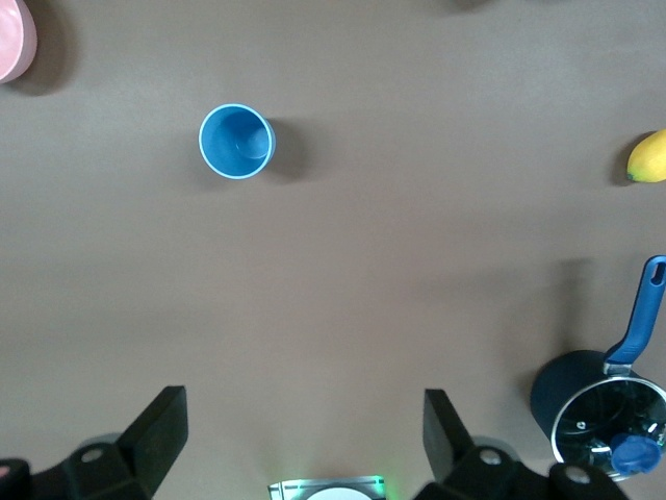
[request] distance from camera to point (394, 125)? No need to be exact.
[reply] 21 inches
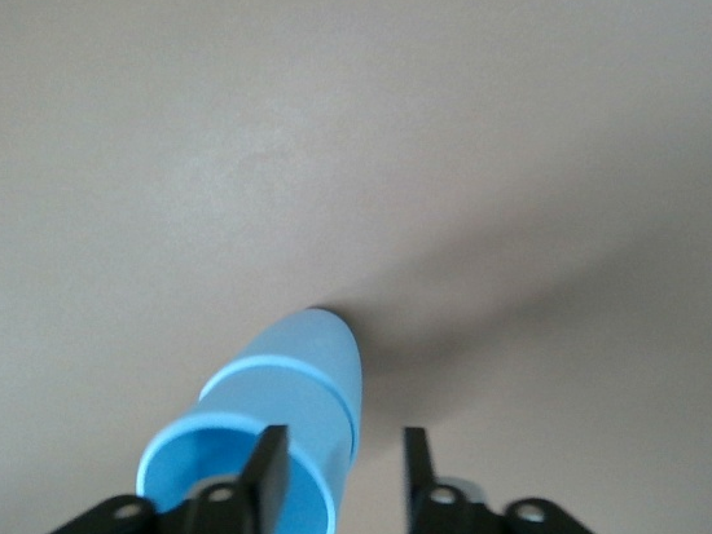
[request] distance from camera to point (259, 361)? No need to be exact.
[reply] 9 inches
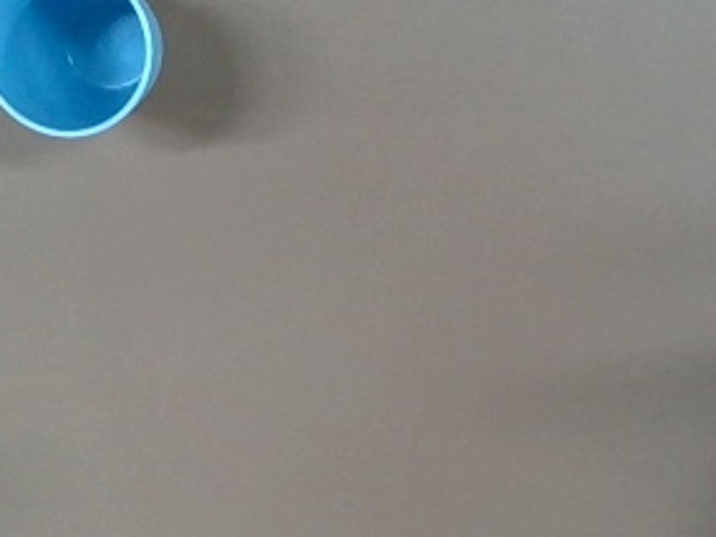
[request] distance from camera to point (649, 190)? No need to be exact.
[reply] 22 inches
